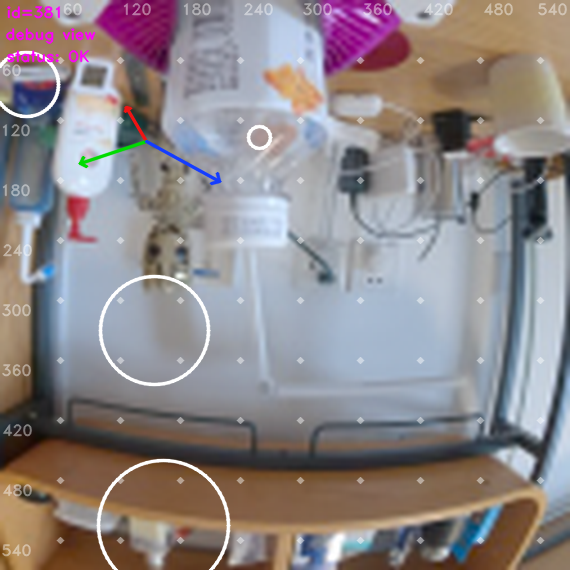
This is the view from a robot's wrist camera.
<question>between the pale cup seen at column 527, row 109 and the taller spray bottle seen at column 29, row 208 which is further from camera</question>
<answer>The taller spray bottle is farther.</answer>
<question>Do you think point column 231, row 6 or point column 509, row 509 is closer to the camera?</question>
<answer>Point column 231, row 6 is closest.</answer>
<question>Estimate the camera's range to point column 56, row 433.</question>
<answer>Its depth is about 49.7 centimetres.</answer>
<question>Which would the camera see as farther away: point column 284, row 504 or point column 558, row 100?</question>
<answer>My answer is point column 284, row 504.</answer>
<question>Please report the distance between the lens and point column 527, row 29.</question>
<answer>It's 23.3 centimetres away.</answer>
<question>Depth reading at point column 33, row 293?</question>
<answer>That's 56.7 centimetres.</answer>
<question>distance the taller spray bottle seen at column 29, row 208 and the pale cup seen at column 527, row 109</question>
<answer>Approximately 59.0 centimetres.</answer>
